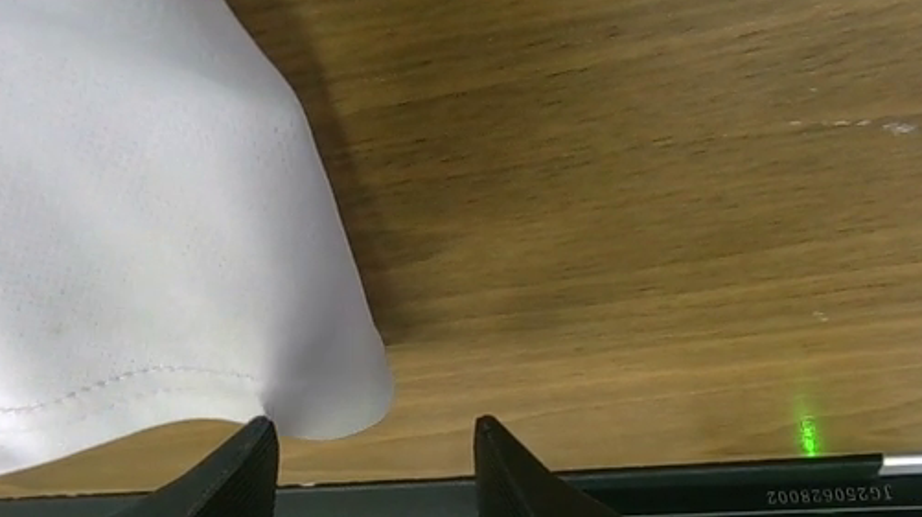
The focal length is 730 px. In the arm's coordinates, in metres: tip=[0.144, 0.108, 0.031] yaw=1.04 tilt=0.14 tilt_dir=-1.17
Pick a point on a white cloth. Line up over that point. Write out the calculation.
White cloth: at (78, 241)
Going straight down, the gripper lands at: (372, 418)
Gap right in the picture ≈ -0.049 m
Gap up in the picture ≈ 0.043 m
Picture right, in the arm's axes = (cos(yaw), sin(yaw)) = (cos(1.04), sin(1.04)) = (0.506, 0.862)
Picture up, in the arm's axes = (-sin(yaw), cos(yaw)) = (-0.862, 0.506)
Move = gap right * picture right + gap up * picture up = -0.049 * (0.506, 0.862) + 0.043 * (-0.862, 0.506) = (-0.062, -0.020) m
Goal = tip + move = (0.144, 0.108) + (-0.062, -0.020) = (0.082, 0.088) m
Length of the move = sqrt((-0.062)^2 + (-0.020)^2) = 0.065 m
Lined up to begin with (within 0.02 m)? 0.065 >= 0.02, so no
